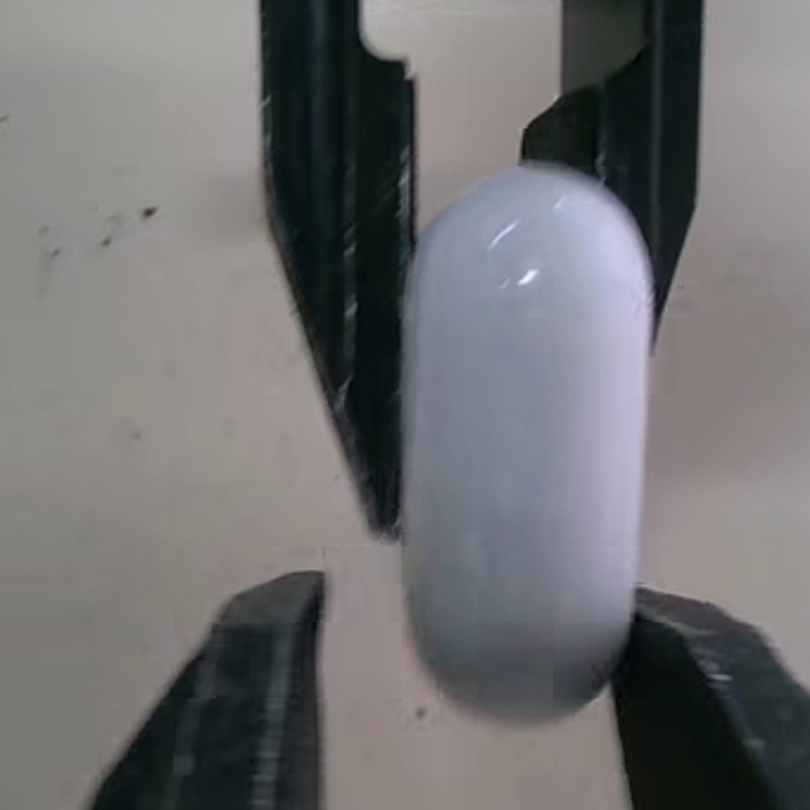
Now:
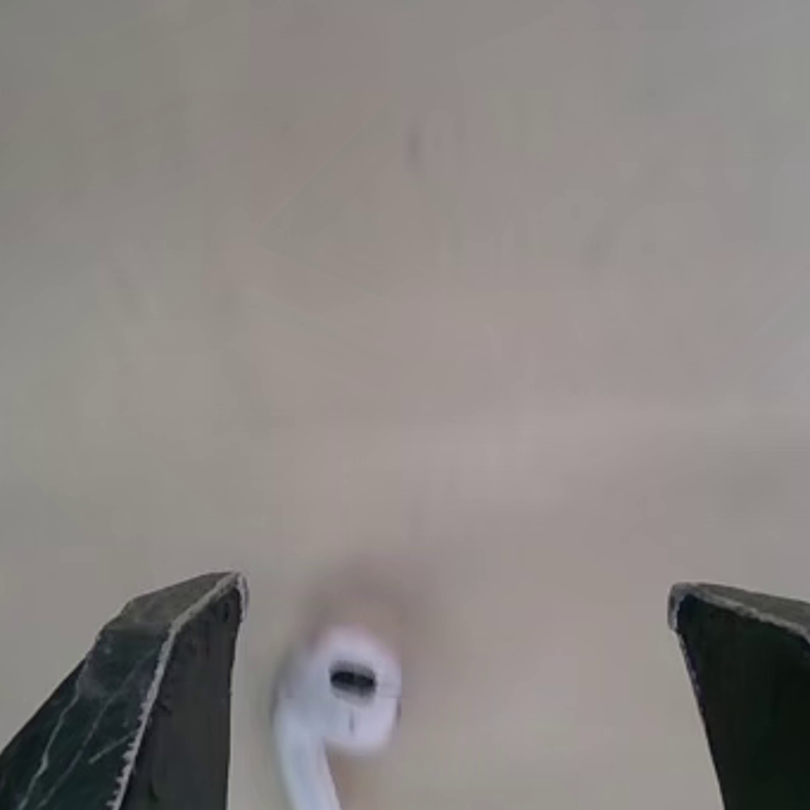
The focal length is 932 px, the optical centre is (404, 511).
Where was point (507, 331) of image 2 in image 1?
out of view
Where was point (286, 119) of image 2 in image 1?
out of view
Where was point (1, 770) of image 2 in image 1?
on the gripper
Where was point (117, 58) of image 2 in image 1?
out of view
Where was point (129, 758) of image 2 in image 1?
on the gripper
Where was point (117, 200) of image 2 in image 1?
out of view
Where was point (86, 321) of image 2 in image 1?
out of view
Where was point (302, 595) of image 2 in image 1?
out of view
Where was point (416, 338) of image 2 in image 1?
out of view
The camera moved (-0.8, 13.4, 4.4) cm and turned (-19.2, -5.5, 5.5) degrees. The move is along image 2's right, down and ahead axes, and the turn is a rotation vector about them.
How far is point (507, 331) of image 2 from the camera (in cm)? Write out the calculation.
Match in image 1: out of view, so can't triangulate
Estimated depth: about 11.8 cm
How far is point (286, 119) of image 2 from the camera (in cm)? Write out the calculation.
Match in image 1: out of view, so can't triangulate
Estimated depth: about 11.5 cm
